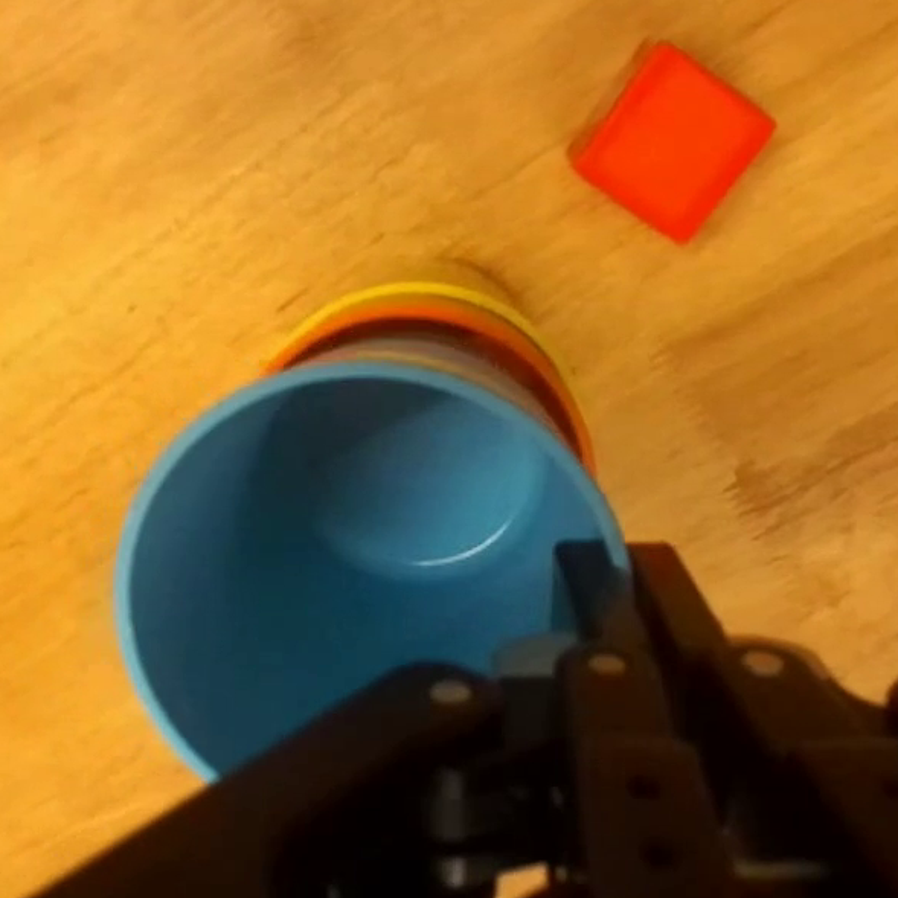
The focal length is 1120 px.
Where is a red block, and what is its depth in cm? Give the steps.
Pixel: (673, 144)
Edge pixels: (616, 101), (730, 187)
Span in pixels = √((730 − 616)² + (187 − 101)²) = 143 px
Actual span ≈ 3.6 cm
Depth = focal length × actual span / span in pixels = 1120 × 3.6 / 143 = 28.2 cm
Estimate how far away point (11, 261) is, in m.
0.328
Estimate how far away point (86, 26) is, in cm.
30.2
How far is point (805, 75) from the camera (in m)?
0.294
